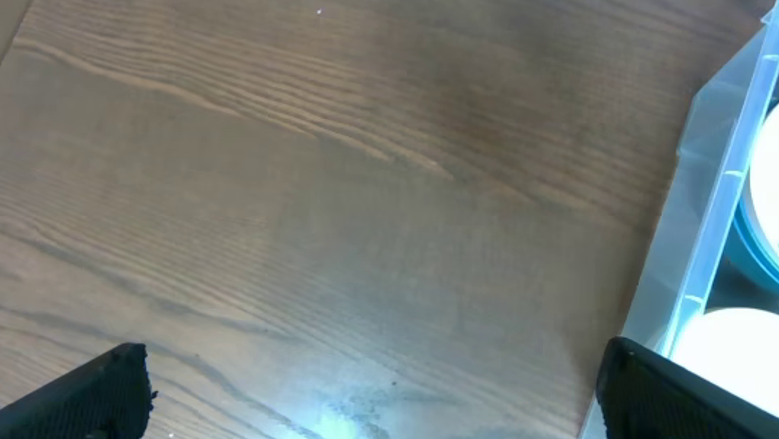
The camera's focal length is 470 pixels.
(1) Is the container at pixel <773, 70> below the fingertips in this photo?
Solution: no
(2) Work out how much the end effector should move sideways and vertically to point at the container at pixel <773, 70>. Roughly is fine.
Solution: 24 cm right, 2 cm up
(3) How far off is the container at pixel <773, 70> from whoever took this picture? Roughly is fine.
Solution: 28 cm
